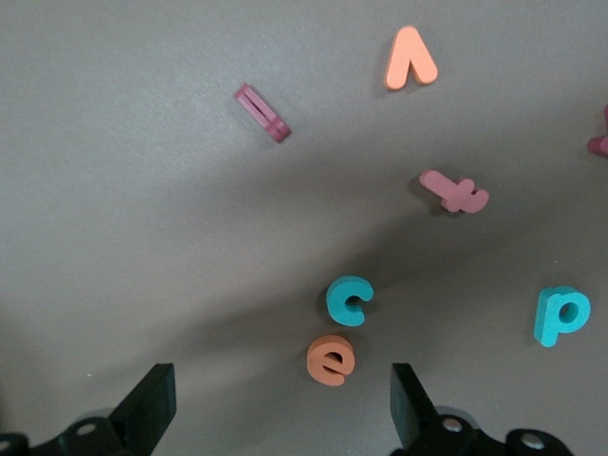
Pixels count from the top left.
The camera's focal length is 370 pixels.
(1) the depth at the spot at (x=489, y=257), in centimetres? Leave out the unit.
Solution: 18.9
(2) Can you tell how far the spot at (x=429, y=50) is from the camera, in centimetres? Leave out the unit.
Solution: 16.4
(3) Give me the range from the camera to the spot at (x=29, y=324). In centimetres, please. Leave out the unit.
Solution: 18.7
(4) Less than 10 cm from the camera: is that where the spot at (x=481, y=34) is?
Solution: no
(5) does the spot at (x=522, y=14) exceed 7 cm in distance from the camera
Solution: yes
